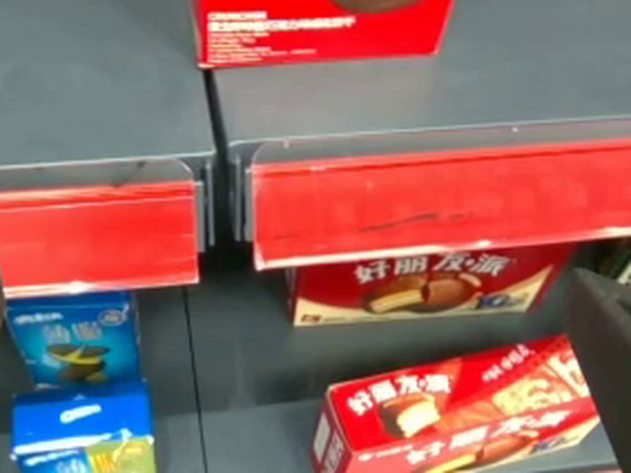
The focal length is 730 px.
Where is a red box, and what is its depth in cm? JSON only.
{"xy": [444, 420], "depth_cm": 57.2}
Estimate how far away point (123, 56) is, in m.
0.294
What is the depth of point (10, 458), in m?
0.650
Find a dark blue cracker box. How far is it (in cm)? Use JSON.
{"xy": [83, 431], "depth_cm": 53.1}
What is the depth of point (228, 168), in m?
0.273
